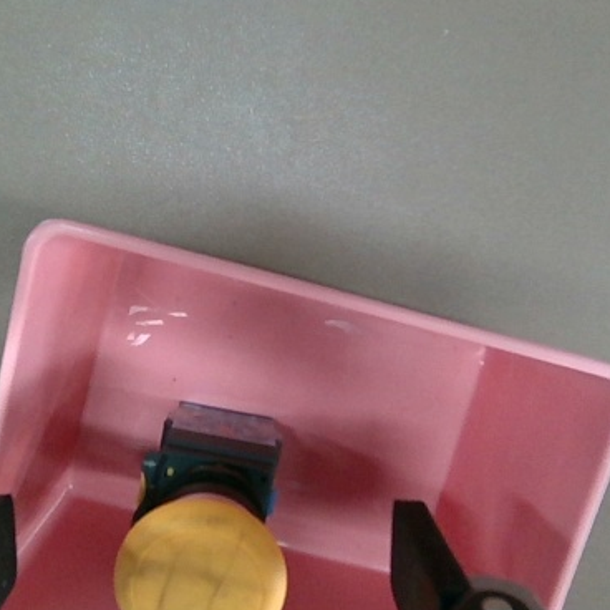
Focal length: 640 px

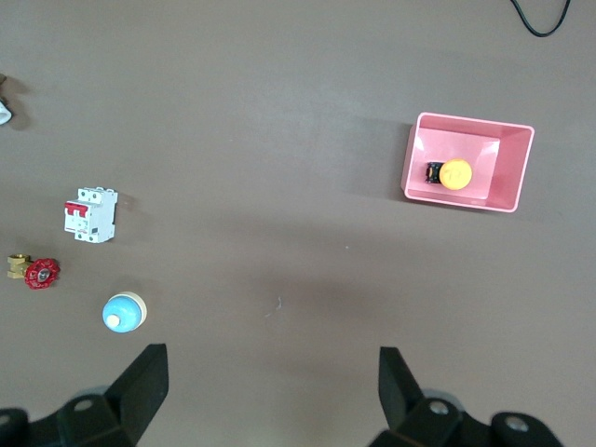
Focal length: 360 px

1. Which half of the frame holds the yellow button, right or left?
right
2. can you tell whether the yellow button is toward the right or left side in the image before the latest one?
left
